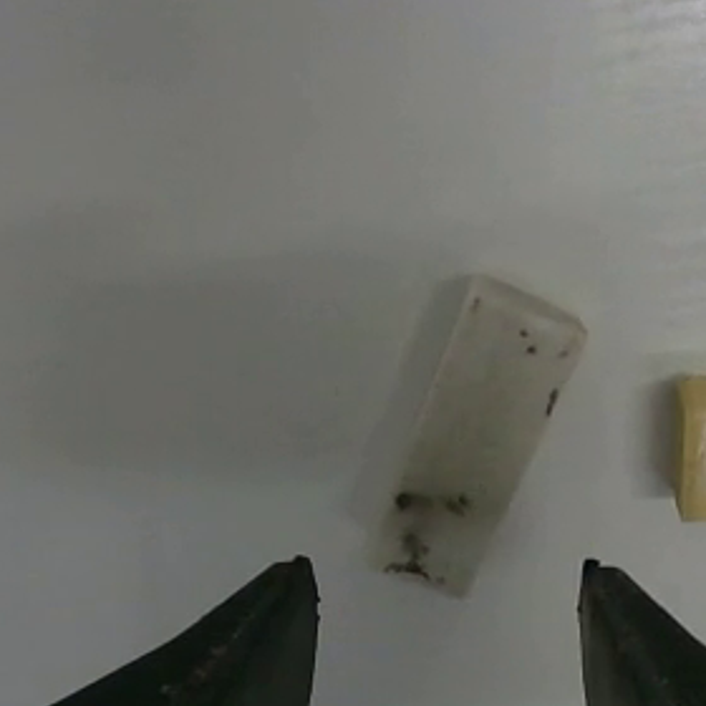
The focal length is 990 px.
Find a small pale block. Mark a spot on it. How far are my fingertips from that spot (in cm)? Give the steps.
Where the fingertips would meet: pixel (443, 586), depth ≈ 14.9 cm
Small pale block: pixel (515, 346), depth ≈ 15.6 cm
Forward = object depth - fingertip depth = 15.6 - 14.9 = 0.7 cm
Right of the fingertips ≈ 1.1 cm
Down from the fingertips ≈ -3.7 cm
Distance = √(forward² + right² + down²) = √(0.7² + 1.1² + (-3.7)²) = 3.9 cm
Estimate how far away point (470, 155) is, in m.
0.154
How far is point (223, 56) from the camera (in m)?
0.149
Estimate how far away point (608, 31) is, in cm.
14.5
